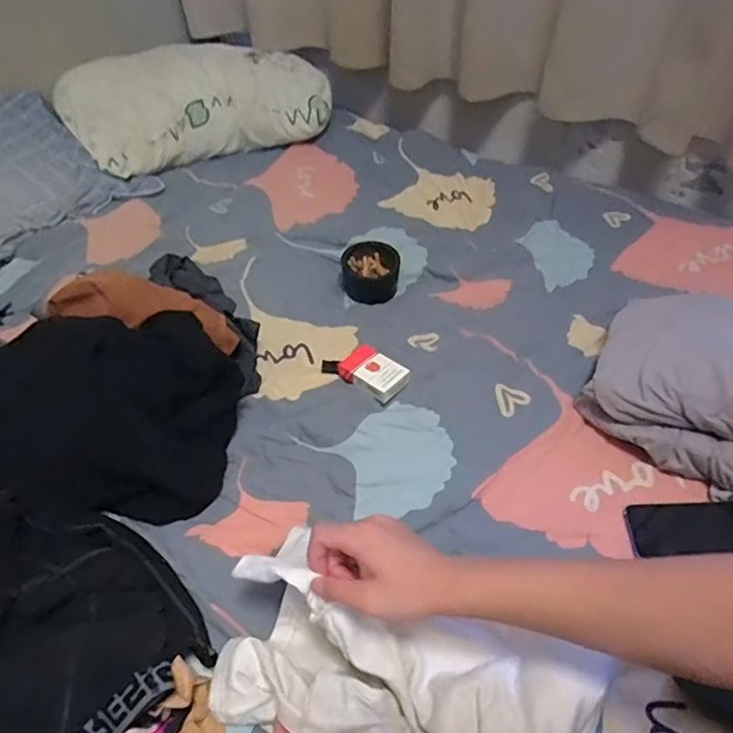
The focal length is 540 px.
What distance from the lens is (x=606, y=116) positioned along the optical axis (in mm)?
1070

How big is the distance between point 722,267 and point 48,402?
3.688 feet

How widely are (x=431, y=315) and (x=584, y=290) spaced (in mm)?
252

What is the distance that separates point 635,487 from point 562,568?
1.055ft

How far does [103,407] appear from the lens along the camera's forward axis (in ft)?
2.116

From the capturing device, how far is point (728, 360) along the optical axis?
658mm

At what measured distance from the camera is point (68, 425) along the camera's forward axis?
0.636 meters

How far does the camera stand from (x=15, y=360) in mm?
680

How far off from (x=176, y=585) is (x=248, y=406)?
0.254m

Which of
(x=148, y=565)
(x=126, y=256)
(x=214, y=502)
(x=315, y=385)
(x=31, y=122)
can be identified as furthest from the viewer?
(x=31, y=122)

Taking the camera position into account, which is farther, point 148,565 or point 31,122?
point 31,122

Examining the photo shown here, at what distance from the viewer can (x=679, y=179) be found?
3.816 feet

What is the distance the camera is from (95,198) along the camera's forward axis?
1136 mm

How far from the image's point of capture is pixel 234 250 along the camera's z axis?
102.4 centimetres

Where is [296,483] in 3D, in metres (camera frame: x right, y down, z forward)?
(-0.089, 0.150, 0.697)

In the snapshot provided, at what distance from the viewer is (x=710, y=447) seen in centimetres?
65.9

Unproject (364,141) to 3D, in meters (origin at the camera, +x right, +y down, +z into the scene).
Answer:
(-0.004, -0.514, 1.256)

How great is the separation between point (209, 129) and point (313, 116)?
22.8cm

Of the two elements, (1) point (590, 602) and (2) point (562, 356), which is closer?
(1) point (590, 602)

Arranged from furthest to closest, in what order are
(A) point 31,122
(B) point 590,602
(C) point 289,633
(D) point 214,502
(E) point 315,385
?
(A) point 31,122, (E) point 315,385, (D) point 214,502, (C) point 289,633, (B) point 590,602

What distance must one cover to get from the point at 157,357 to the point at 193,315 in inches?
4.03

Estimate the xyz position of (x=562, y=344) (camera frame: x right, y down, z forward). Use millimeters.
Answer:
(311, -36, 852)

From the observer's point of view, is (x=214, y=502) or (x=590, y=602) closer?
(x=590, y=602)
